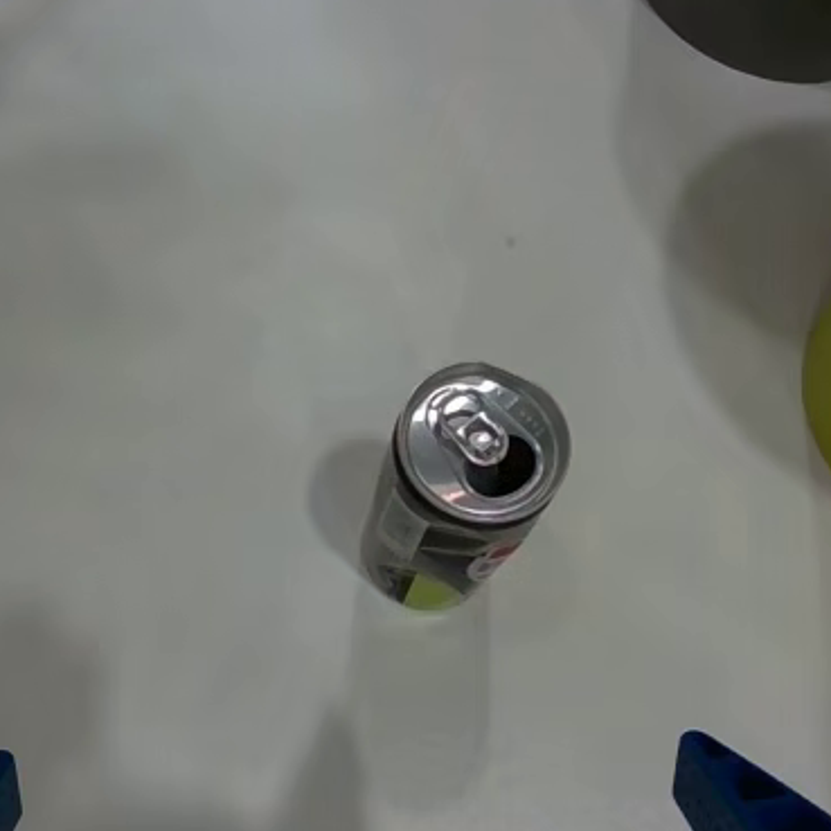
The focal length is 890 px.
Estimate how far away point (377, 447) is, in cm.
36.4
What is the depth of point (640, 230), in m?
0.418
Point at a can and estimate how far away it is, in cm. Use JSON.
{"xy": [465, 469], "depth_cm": 25.4}
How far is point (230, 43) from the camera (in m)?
0.435
